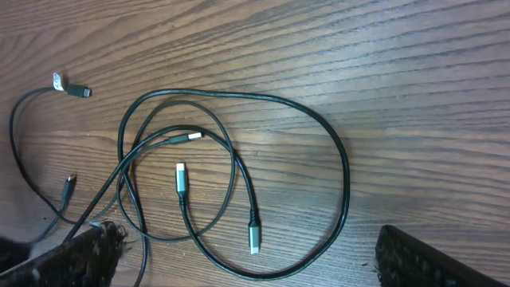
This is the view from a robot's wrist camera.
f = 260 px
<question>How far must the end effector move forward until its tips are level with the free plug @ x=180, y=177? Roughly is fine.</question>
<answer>About 15 cm along the axis.</answer>
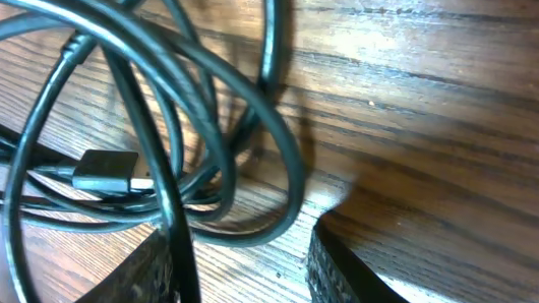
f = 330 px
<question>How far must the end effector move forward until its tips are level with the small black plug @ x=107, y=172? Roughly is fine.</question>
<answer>About 2 cm along the axis.</answer>
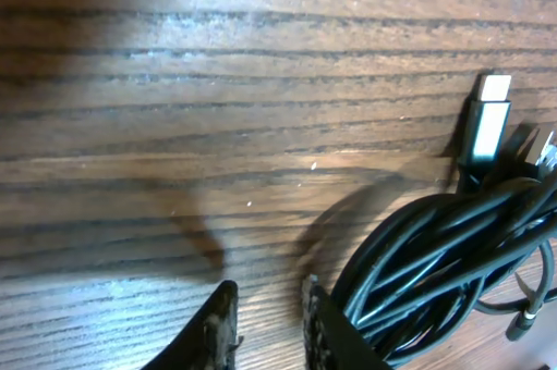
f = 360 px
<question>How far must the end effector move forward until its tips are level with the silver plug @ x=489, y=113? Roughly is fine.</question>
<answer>About 4 cm along the axis.</answer>
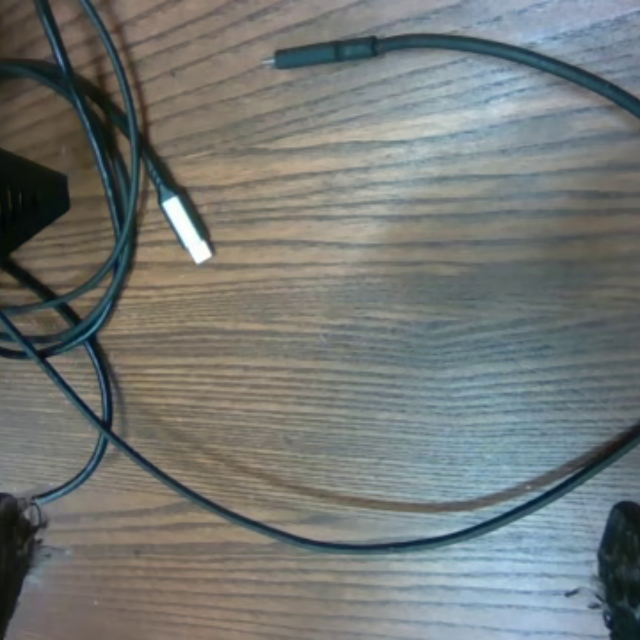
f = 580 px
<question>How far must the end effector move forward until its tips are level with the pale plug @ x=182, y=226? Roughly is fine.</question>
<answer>About 16 cm along the axis.</answer>
